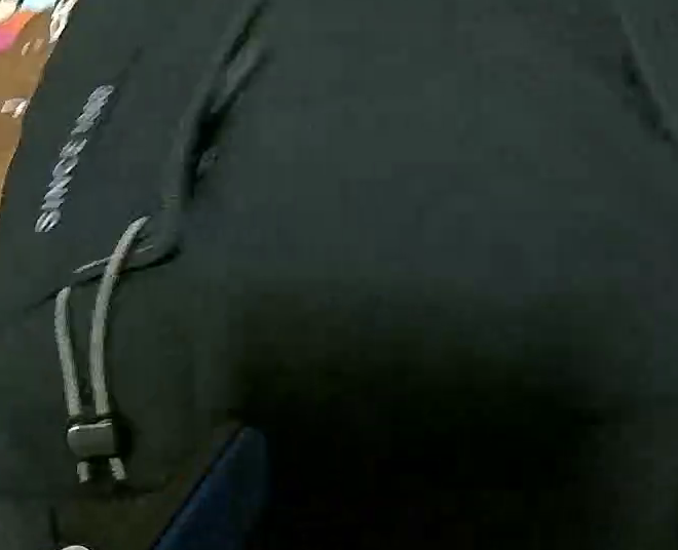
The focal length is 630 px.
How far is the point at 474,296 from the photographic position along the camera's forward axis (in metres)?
0.130

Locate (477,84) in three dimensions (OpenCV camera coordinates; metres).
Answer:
(0.036, -0.052, 0.163)

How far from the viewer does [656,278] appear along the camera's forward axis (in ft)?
0.431

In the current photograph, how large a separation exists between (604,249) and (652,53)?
8.3 centimetres

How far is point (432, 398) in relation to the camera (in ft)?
0.407

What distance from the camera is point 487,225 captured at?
0.452 ft

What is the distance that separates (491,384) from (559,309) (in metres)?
0.022

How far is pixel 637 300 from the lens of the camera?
129 mm

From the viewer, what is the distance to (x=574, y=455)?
0.117m

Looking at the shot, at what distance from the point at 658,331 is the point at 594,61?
0.098 m

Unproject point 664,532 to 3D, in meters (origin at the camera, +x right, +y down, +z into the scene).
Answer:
(0.062, 0.054, 0.108)

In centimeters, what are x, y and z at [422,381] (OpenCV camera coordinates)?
(1.6, 2.1, 12.5)

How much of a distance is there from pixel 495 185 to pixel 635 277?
1.54 inches

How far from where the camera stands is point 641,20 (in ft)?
0.595

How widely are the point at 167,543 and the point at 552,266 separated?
9.7 centimetres

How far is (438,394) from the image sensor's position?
124 millimetres

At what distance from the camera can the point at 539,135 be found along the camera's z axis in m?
0.153

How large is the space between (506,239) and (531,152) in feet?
0.094
